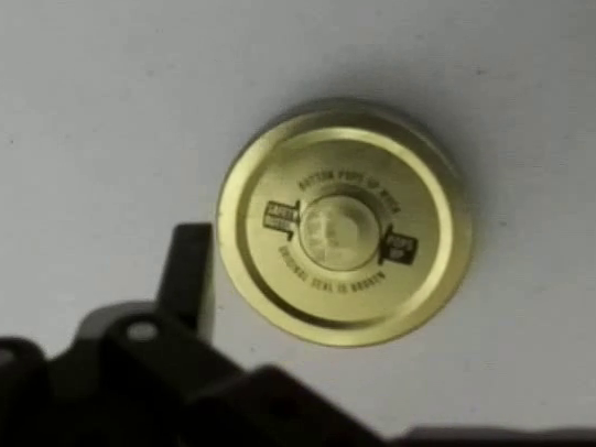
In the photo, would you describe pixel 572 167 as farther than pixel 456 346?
No

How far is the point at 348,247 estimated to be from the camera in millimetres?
205

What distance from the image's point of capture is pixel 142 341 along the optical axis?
11.4 centimetres

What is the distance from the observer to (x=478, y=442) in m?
0.100

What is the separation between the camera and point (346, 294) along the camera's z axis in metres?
0.209

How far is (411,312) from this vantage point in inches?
8.19

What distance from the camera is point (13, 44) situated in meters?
0.209

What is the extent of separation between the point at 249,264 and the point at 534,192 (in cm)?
7.5

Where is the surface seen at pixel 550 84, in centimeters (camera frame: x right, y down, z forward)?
(6.1, -3.4, 19.4)

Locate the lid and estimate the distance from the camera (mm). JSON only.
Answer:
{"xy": [344, 308], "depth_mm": 211}

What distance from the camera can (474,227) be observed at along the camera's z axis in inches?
8.21

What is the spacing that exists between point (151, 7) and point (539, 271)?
4.73 inches

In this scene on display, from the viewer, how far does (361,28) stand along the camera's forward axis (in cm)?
19.5

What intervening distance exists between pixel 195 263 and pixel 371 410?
4.32 inches

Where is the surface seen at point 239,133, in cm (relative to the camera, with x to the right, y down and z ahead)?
(-1.5, -2.3, 20.9)

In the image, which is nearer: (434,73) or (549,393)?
(434,73)

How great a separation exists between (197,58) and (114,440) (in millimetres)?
113
